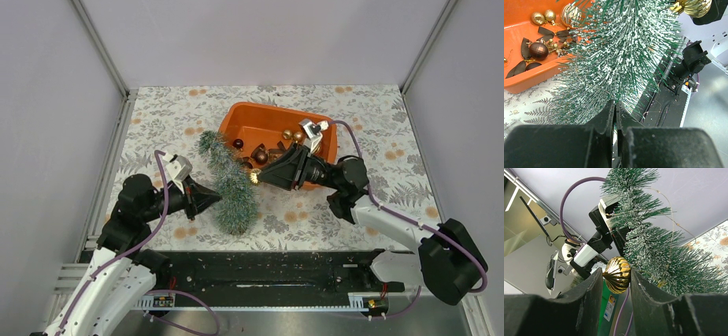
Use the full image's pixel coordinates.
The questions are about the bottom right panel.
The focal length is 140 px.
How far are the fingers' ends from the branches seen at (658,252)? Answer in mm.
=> about 65 millimeters
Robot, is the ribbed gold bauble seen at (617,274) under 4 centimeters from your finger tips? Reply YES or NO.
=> YES
